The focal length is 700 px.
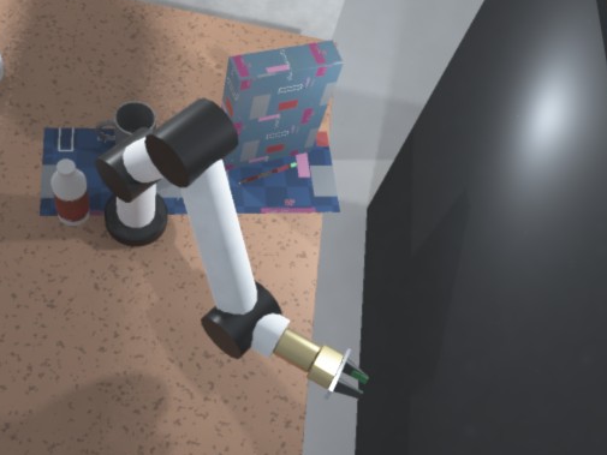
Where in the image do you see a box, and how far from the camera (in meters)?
[279, 100], 1.286 meters

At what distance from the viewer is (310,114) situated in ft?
4.497

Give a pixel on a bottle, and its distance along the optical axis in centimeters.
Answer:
(70, 193), 121.9 centimeters

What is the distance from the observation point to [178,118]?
0.957 meters

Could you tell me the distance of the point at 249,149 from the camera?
1.401 metres

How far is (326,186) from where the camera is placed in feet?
4.826

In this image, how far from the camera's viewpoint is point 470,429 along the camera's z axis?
1.220 meters

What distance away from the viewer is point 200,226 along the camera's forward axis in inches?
39.99

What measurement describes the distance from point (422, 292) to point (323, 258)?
0.649 m

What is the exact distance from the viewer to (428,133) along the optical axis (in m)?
1.782

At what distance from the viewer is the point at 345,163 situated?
2412 millimetres

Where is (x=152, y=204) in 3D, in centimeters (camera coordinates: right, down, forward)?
(-27.4, -4.1, 126.5)

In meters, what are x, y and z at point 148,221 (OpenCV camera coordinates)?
(-0.289, -0.011, 1.303)
